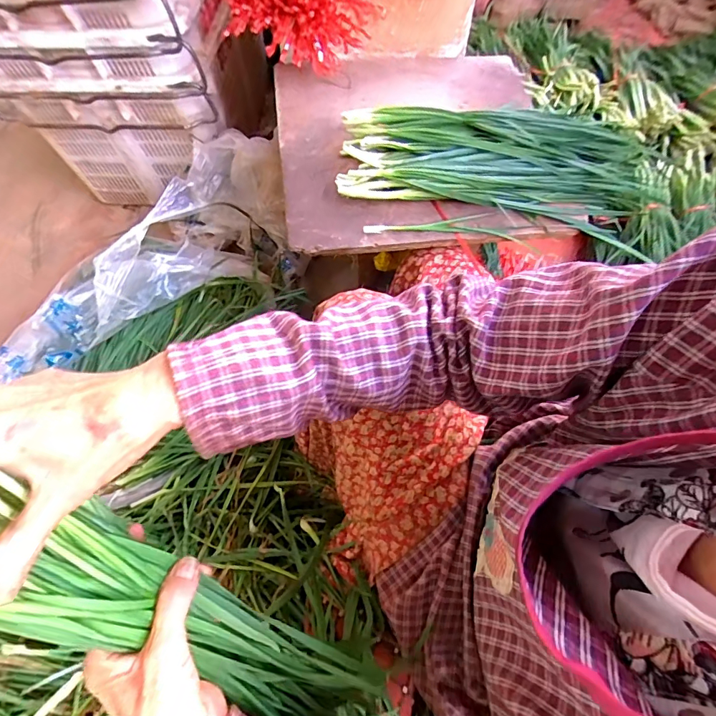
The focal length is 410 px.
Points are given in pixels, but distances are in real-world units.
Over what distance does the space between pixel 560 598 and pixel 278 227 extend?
0.868 m

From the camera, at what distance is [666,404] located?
0.229 m

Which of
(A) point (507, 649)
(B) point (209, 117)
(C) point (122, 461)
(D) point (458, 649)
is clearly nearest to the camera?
(C) point (122, 461)

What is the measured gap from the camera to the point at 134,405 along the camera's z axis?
22.6cm

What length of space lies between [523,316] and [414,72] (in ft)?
2.704

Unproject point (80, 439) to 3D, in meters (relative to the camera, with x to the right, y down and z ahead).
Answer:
(-0.149, 0.044, 0.218)

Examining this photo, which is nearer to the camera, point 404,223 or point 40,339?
point 404,223

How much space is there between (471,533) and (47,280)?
1264 millimetres

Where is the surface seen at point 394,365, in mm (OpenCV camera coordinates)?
(27, 6, 299)

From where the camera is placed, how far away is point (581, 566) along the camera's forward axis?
25.2 cm

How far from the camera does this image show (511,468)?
0.294 metres

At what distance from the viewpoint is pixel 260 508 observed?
672 millimetres

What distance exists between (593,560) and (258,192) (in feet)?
2.987

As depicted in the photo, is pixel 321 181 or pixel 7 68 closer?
pixel 321 181

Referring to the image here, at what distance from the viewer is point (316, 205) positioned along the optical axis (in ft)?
1.998

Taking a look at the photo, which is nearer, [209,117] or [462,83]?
[462,83]

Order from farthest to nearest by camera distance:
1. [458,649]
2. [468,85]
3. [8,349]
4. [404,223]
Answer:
[468,85]
[8,349]
[404,223]
[458,649]

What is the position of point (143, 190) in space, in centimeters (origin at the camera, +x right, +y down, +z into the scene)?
(-62.2, -48.5, 118.1)

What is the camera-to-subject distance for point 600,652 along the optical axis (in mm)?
187

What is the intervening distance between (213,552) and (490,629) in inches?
16.84

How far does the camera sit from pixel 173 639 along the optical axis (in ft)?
0.827

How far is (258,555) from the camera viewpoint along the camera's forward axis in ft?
1.865

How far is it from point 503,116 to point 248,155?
1.555 ft
